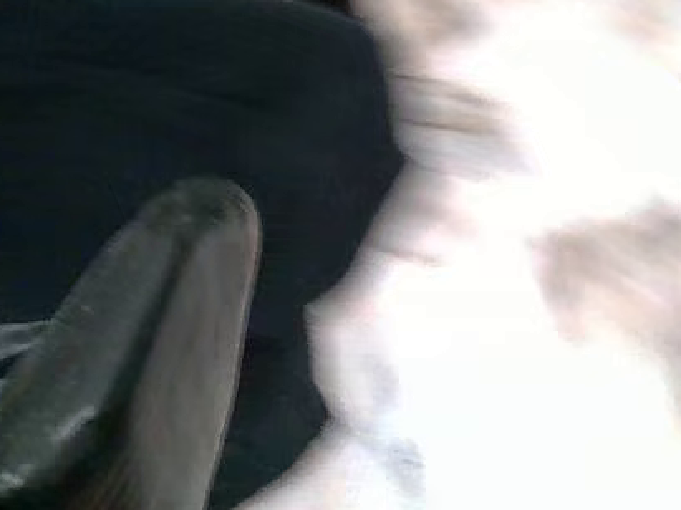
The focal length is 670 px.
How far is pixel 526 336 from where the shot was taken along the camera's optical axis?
2.700 ft

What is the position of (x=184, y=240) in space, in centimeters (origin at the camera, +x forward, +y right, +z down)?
(7.4, -1.7, -0.2)

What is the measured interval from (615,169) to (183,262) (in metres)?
0.96

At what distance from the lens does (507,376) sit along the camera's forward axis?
801mm

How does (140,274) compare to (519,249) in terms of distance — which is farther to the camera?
(519,249)

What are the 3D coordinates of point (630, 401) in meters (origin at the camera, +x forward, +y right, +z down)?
(0.780, 0.336, 0.169)

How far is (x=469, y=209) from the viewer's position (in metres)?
0.91

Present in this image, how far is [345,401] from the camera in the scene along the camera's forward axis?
0.80m

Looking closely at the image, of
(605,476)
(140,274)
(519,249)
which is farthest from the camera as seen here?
(519,249)

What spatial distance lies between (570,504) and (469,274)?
287 millimetres

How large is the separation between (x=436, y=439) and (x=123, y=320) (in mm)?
745

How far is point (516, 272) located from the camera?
0.86 m

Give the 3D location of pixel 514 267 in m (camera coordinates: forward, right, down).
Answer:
(0.867, 0.226, 0.016)

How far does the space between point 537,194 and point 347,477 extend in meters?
0.45

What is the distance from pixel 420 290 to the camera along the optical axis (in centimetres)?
85.8

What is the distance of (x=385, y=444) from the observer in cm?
76.9

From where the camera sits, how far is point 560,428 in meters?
0.77

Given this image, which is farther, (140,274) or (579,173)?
(579,173)

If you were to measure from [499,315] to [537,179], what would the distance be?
219 millimetres

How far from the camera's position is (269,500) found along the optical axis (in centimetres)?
74.0

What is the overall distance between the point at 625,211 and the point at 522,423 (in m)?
0.33

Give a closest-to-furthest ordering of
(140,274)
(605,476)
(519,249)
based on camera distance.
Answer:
1. (140,274)
2. (605,476)
3. (519,249)

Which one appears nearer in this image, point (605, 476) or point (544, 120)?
point (605, 476)
